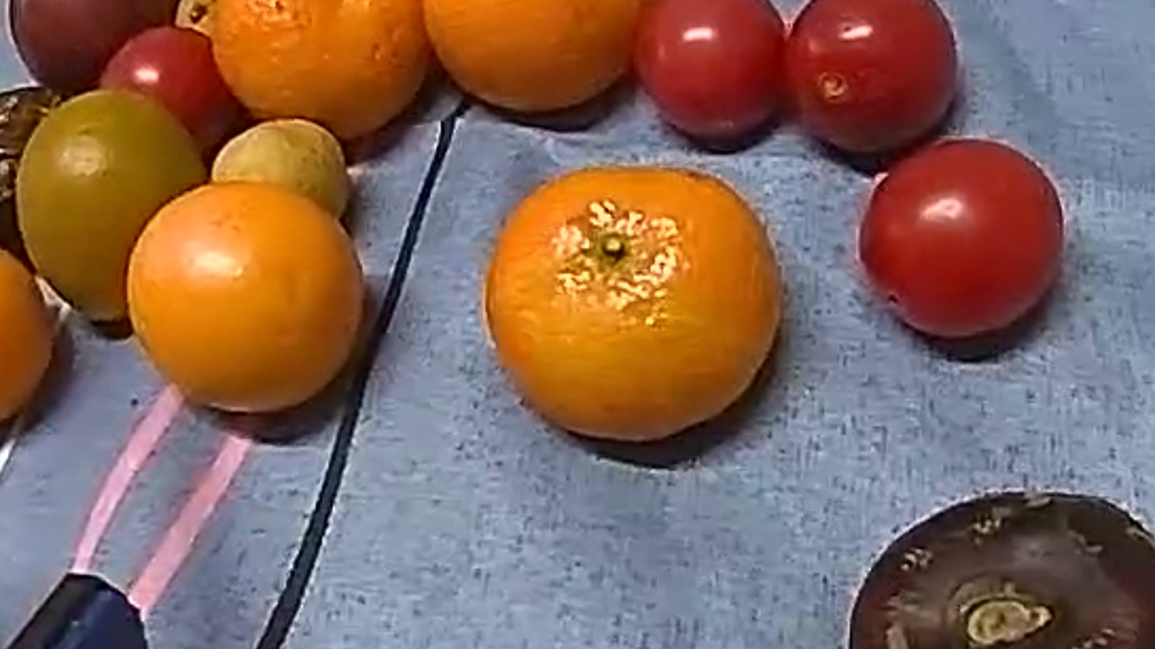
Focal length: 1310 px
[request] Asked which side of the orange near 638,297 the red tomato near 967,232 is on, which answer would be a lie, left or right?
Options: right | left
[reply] left
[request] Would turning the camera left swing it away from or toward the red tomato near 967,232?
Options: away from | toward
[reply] away from
